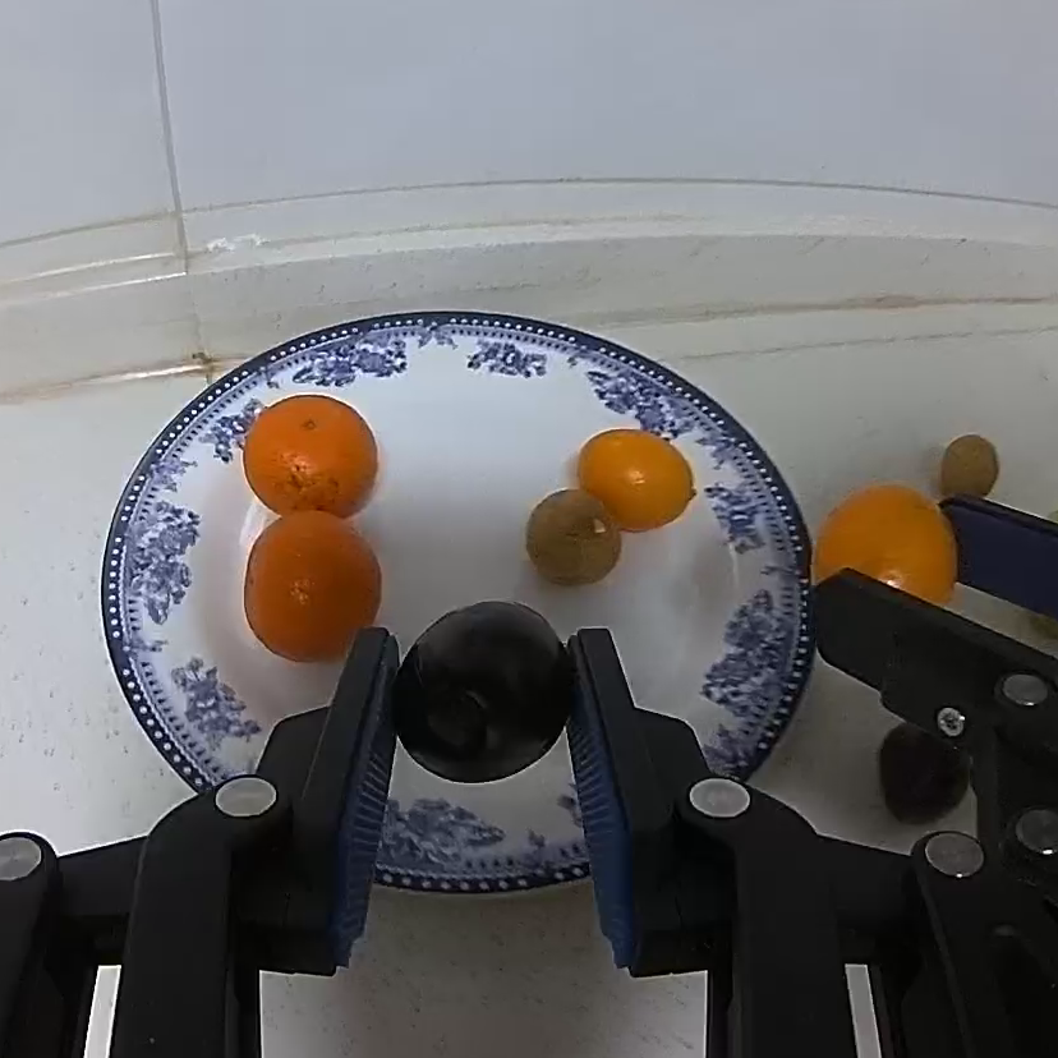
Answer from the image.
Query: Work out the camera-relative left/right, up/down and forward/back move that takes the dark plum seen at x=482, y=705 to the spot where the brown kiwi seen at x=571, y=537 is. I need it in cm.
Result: 2.5 right, 1.0 up, 11.5 forward
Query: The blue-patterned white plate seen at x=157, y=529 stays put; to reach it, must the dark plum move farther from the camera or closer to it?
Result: farther
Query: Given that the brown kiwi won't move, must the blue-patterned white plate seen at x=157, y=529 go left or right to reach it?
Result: right
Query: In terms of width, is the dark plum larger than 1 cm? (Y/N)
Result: Y
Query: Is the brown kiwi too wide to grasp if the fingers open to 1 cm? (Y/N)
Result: Y
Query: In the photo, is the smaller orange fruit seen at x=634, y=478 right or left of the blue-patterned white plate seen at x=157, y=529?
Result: right
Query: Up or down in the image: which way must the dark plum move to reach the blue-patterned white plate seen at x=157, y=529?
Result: up
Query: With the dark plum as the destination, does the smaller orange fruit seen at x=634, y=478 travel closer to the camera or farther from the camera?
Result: closer
